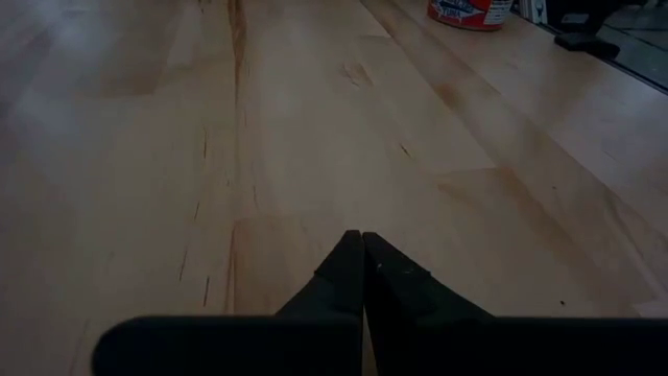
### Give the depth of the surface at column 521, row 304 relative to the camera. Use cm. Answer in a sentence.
Measured from the camera, the surface at column 521, row 304 is 12 cm away.

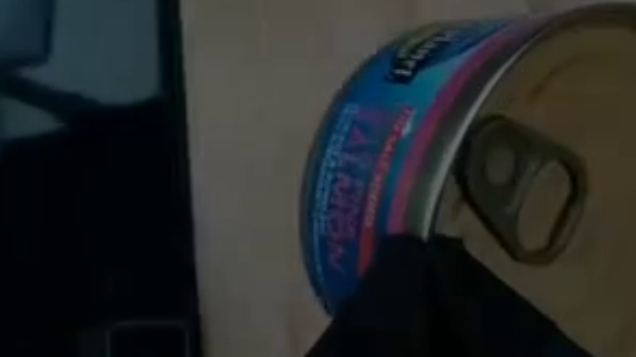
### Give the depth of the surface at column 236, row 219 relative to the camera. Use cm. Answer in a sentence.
Measured from the camera, the surface at column 236, row 219 is 35 cm away.

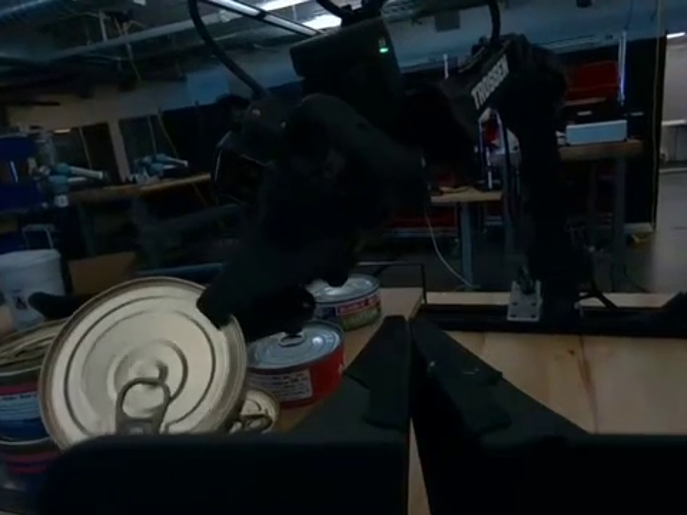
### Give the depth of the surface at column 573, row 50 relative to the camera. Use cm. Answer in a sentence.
Measured from the camera, the surface at column 573, row 50 is 360 cm away.

